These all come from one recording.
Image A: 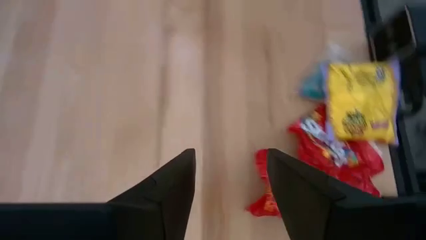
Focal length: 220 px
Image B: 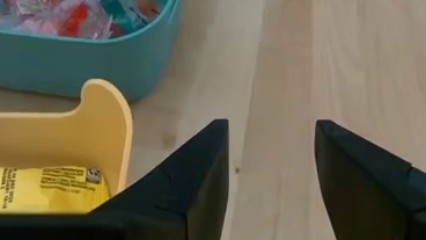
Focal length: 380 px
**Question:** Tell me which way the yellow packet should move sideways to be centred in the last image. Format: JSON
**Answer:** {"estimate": "right"}

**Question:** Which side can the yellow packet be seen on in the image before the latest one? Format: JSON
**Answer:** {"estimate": "right"}

